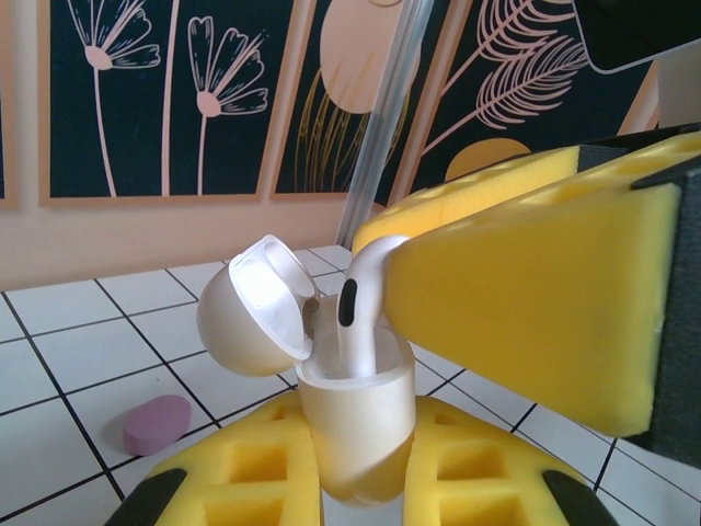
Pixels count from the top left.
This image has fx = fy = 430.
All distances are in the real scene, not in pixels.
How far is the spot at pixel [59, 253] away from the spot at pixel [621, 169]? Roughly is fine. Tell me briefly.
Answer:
I get 25 in.
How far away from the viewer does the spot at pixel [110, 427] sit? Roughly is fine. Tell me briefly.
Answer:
Around 15 in.
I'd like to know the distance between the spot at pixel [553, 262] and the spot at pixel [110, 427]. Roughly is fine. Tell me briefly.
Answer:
The distance is about 17 in.
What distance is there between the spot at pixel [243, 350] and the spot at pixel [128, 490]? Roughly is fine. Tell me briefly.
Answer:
Roughly 14 in.
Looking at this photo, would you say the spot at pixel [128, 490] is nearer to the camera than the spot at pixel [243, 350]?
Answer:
No
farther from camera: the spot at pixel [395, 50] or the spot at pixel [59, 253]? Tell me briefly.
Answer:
The spot at pixel [395, 50] sits farther back.
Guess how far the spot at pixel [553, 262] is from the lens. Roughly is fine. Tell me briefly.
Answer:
The spot at pixel [553, 262] sits about 2 in away.
